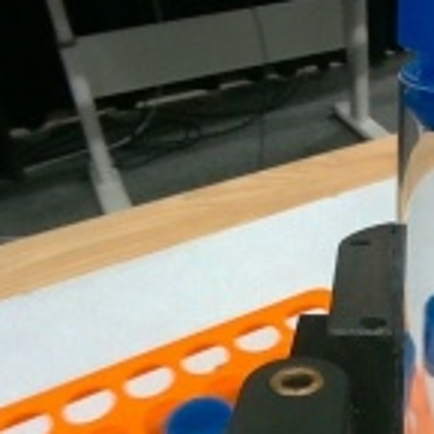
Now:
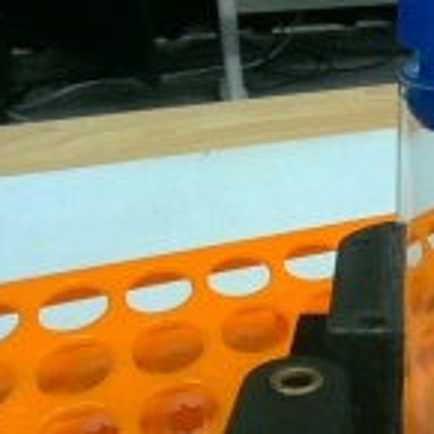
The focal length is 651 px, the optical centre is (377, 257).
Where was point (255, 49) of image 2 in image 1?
[121, 127]
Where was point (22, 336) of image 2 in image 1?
out of view
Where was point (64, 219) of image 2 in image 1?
out of view
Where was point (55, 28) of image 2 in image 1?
out of view
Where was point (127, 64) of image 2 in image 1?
out of view
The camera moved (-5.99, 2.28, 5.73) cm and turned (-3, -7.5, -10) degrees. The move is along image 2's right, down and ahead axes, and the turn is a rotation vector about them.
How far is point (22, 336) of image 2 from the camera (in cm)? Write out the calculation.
Match in image 1: out of view, so can't triangulate
Estimated depth: about 16.6 cm
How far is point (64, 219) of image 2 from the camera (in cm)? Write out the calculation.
Match in image 1: out of view, so can't triangulate
Estimated depth: about 28.3 cm
